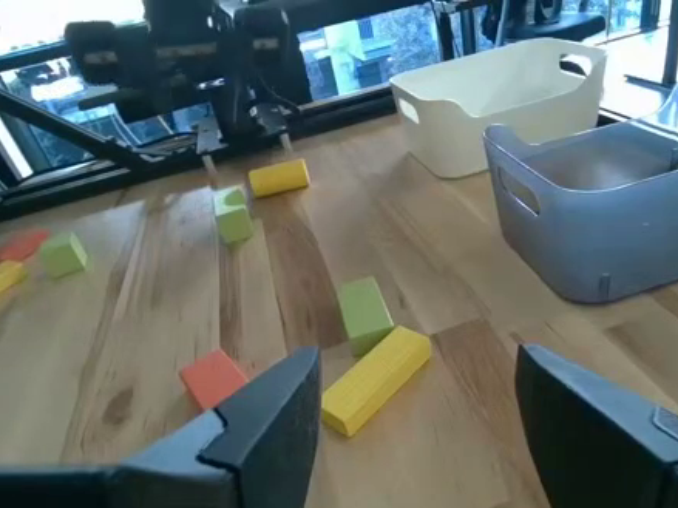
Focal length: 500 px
- If I tell a helper to swap the yellow block at (x=386, y=368) with the red block at (x=215, y=377), in which direction would they carry the yellow block at (x=386, y=368) across the image, left or right?
- left
- Which appears later when sweeping across the photo from left to right, the yellow block at (x=386, y=368) or the red block at (x=215, y=377)?
- the yellow block
